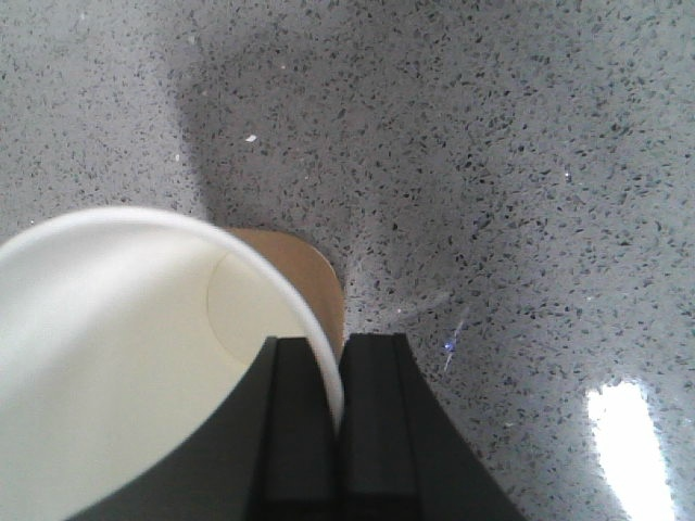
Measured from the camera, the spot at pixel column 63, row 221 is 9.5 cm away.
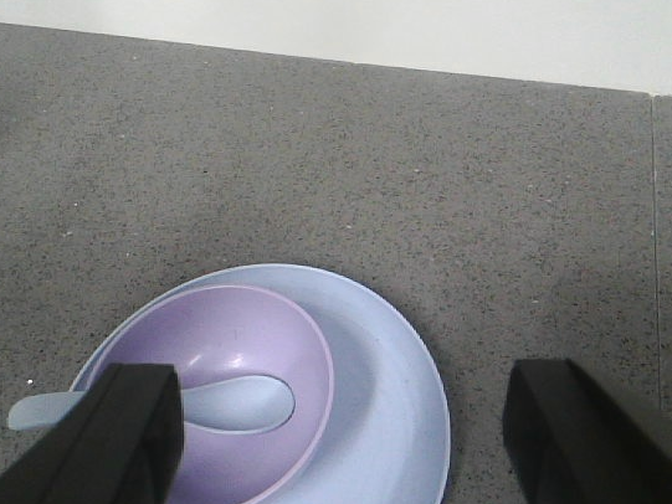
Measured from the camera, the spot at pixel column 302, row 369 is 36.7 cm away.
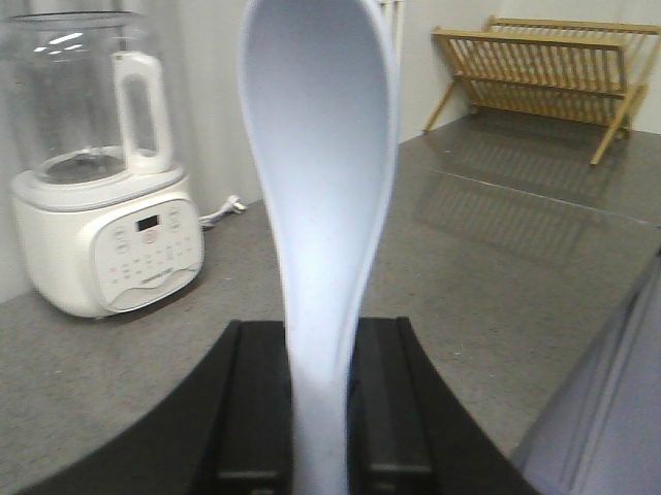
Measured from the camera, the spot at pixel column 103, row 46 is 59.5 cm away.
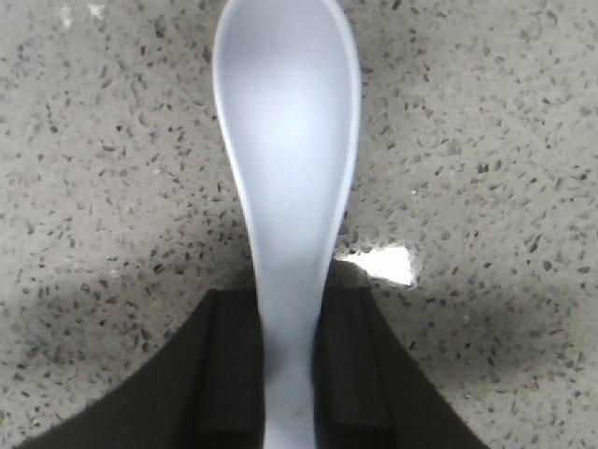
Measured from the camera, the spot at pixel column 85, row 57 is 12.6 cm away.
